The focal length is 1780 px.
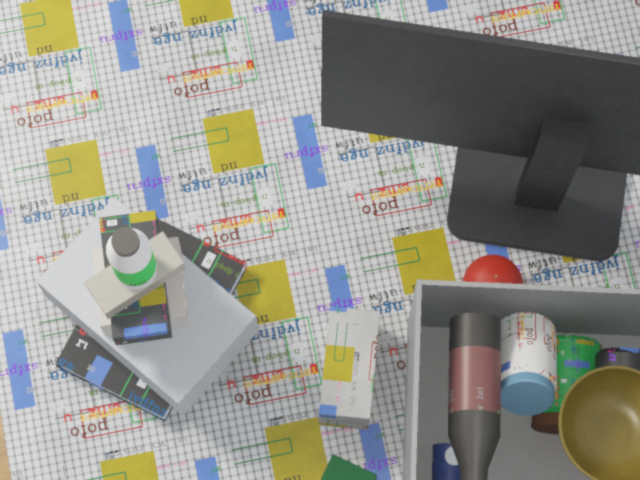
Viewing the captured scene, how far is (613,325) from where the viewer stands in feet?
7.179

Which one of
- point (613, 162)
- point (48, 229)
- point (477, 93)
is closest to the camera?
point (477, 93)

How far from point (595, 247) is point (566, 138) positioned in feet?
0.934

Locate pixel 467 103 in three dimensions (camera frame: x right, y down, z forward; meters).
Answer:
(0.167, -0.155, 2.024)

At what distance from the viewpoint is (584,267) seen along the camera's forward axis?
2.265m

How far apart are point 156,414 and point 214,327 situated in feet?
0.514

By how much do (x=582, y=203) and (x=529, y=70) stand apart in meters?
0.417

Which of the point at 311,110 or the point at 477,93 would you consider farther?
the point at 311,110

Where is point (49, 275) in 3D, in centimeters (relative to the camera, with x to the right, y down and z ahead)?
(-32.4, 4.3, 214.0)

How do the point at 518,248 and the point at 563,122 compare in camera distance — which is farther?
the point at 518,248

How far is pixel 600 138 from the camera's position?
6.773ft

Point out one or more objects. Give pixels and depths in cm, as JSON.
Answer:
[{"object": "box", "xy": [123, 296], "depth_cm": 201.0}, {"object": "jar", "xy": [528, 363], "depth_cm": 205.7}]

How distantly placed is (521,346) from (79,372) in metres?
0.545

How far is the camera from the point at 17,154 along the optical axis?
2.303 m

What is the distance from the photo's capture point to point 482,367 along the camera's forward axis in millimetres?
2036

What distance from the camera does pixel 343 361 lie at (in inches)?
84.59

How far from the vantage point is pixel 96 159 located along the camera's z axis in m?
2.302

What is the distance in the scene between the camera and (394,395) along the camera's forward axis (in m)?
2.221
